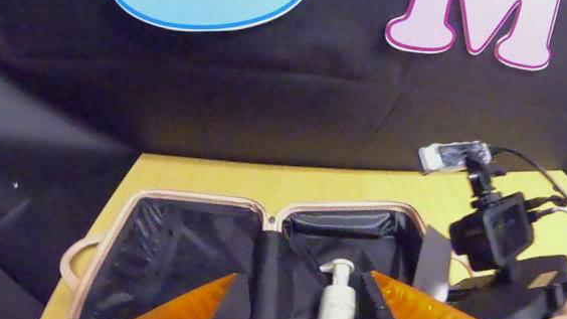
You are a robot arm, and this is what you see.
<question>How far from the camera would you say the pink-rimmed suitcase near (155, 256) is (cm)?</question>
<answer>41.5</answer>
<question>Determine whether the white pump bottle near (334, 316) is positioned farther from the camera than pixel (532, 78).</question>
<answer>No.</answer>
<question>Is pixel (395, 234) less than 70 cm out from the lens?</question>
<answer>Yes.</answer>
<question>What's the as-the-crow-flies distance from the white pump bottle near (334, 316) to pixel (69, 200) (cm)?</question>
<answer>64.1</answer>
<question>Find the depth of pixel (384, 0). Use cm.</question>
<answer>37.7</answer>
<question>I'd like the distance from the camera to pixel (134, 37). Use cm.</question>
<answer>40.8</answer>
